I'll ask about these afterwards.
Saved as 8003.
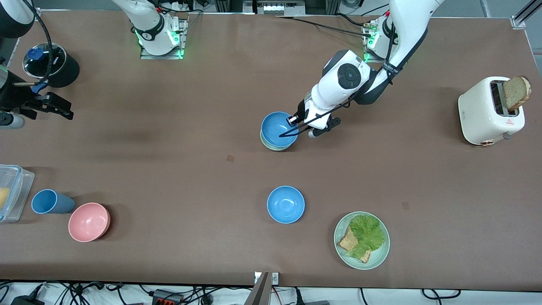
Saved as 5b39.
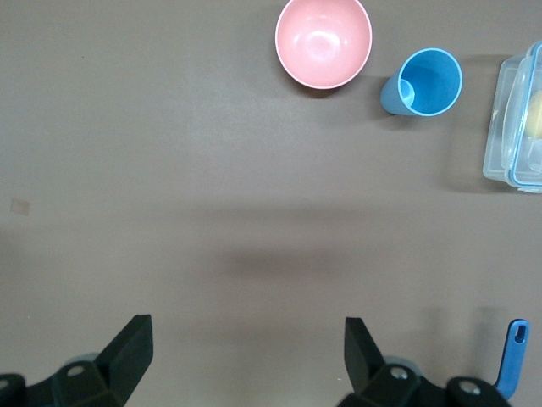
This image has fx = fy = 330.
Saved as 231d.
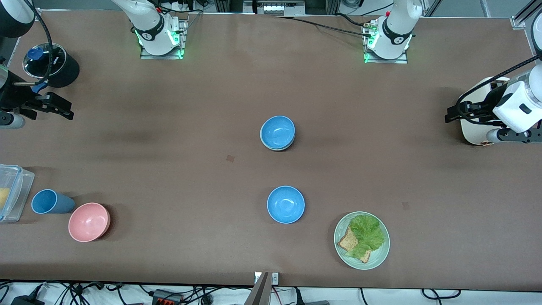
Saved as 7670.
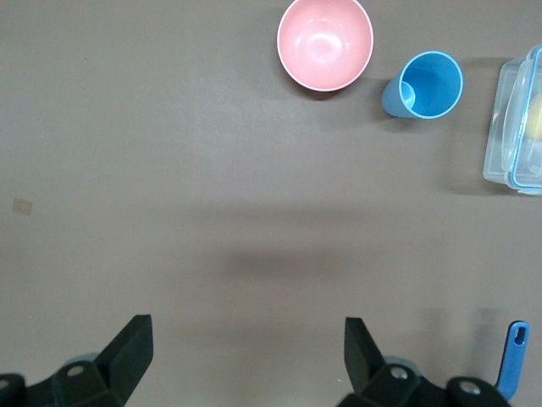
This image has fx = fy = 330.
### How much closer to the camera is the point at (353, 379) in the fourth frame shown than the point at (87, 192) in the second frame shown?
15.6in.

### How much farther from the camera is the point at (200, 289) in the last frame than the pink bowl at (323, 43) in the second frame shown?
2.9in.

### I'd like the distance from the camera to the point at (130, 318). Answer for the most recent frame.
22.3in.

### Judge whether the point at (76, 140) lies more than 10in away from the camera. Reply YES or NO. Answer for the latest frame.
YES.

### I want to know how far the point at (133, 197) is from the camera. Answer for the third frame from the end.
20.9in.

